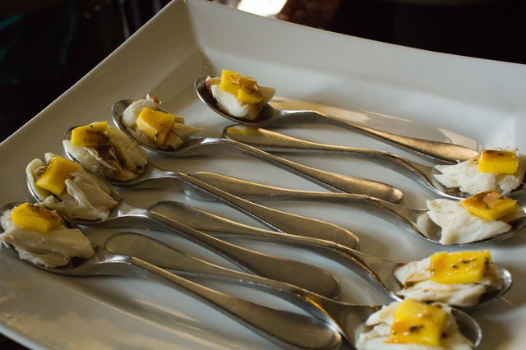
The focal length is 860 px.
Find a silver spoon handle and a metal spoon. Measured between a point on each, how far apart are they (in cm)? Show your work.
Silver spoon handle: at (317, 246), depth: about 38.0 cm
Metal spoon: at (288, 292), depth: about 35.7 cm
Gap in the image plane: about 2.2 cm
Depth gap = 38.0 - 35.7 = 2.3 cm
Total distance = sqrt(gap in the image plane^2 + depth gap^2) = sqrt(2.2^2 + 2.3^2) = 3.2 cm
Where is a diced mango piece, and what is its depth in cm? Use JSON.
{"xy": [459, 266], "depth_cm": 35.0}
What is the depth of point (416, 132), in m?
0.460
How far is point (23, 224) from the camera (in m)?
0.383
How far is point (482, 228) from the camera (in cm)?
37.6
